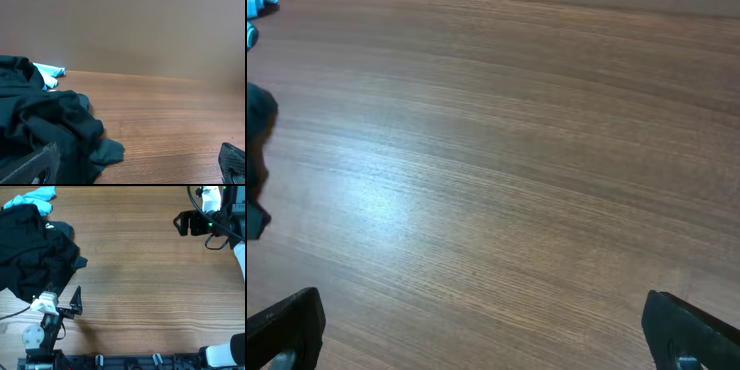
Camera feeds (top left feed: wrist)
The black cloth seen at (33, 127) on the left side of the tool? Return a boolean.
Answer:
True
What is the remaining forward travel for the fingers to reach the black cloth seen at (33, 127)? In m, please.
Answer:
0.088 metres.
